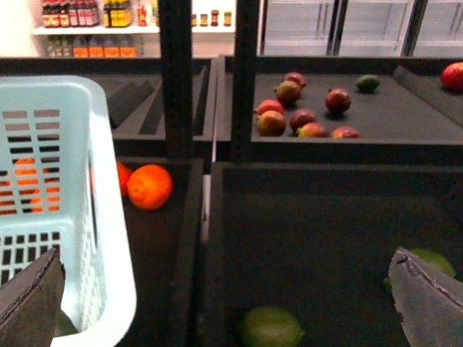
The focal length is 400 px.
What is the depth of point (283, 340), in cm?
51.2
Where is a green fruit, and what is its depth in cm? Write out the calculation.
Location: (271, 331)
Endpoints: (239, 331), (303, 331)
Size in pixels = 303 - 239 = 64 px
Real size ≈ 8.6 cm
Distance = focal length × real size / size in pixels = 400 × 8.6 / 64 = 53.8 cm
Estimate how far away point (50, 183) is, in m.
0.459
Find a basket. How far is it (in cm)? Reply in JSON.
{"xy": [101, 226], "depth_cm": 26.9}
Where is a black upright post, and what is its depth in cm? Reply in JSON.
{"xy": [176, 47], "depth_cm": 63.8}
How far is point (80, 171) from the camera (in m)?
0.451
